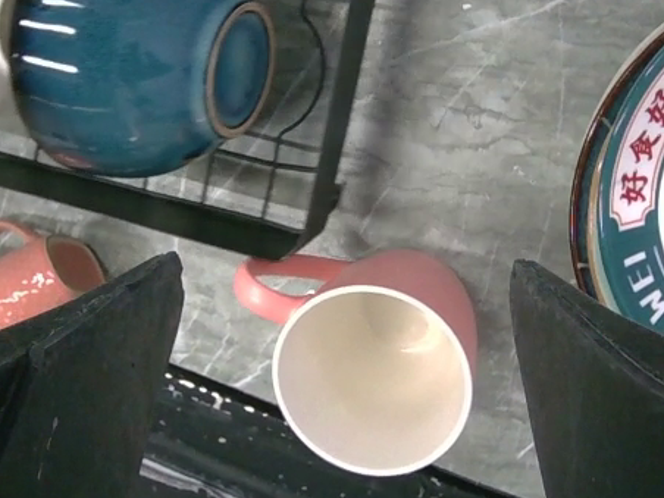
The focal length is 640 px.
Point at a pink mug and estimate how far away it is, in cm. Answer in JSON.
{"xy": [375, 353], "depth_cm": 32.3}
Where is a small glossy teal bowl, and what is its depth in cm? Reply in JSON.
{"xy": [141, 28], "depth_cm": 23.8}
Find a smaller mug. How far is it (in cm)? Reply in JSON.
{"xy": [46, 272], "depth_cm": 35.0}
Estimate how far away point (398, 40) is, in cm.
33.5
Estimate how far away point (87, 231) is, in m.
0.396
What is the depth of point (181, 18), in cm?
24.4
